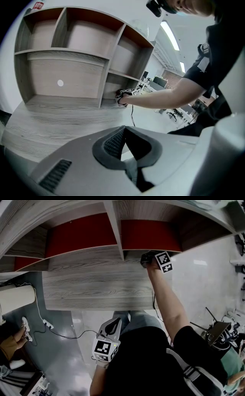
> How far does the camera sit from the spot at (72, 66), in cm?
That's 28.0cm.
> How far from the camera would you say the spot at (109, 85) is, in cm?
Around 49.8cm.
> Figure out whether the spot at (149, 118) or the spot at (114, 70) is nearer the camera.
The nearer one is the spot at (114, 70).
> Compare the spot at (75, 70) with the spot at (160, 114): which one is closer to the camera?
The nearer one is the spot at (75, 70).
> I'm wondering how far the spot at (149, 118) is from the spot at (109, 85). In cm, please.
Looks like 52.9cm.
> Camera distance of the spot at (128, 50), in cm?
The spot at (128, 50) sits about 38.0cm away.
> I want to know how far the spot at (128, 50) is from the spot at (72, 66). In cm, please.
Straight line: 42.1cm.
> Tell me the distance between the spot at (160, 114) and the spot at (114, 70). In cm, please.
About 265.5cm apart.
